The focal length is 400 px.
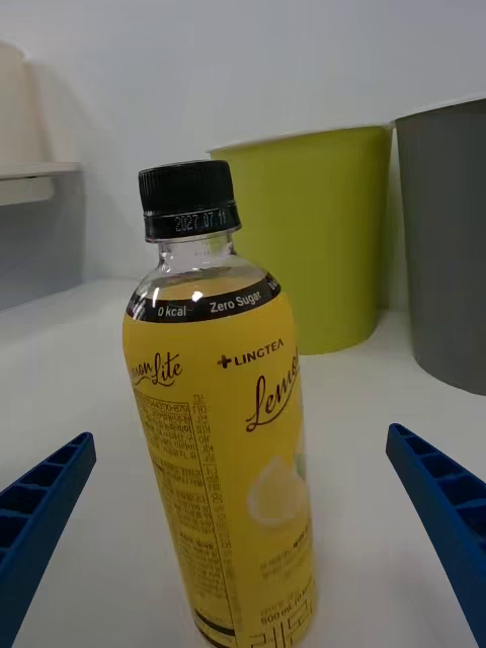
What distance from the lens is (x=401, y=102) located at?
450 mm

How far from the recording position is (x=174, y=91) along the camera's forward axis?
0.648m

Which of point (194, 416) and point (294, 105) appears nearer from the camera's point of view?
point (194, 416)

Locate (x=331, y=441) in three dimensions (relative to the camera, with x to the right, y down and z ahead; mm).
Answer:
(71, 89, 306)

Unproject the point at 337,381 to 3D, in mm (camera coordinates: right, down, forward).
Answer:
(97, 53, 391)

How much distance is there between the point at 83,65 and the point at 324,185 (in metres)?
0.653

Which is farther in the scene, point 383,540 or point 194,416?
point 383,540

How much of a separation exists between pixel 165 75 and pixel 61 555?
689mm

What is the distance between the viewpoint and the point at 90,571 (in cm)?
22.5

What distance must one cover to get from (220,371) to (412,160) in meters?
0.281

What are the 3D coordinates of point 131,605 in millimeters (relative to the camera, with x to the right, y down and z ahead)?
(-56, 144, 203)

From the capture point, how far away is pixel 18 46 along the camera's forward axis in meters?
0.840

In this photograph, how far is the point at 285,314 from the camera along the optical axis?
13.5 cm

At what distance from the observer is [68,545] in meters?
0.245

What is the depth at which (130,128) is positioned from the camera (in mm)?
740

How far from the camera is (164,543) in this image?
237 millimetres

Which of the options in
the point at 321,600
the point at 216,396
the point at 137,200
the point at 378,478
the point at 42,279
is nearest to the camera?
the point at 216,396

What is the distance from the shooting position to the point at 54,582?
8.74 inches

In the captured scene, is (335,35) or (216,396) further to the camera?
(335,35)

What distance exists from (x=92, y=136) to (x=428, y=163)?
2.393ft

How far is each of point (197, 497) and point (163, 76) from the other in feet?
2.323

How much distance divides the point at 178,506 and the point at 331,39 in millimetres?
546

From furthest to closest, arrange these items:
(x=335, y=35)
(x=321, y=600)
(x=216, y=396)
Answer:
(x=335, y=35)
(x=321, y=600)
(x=216, y=396)
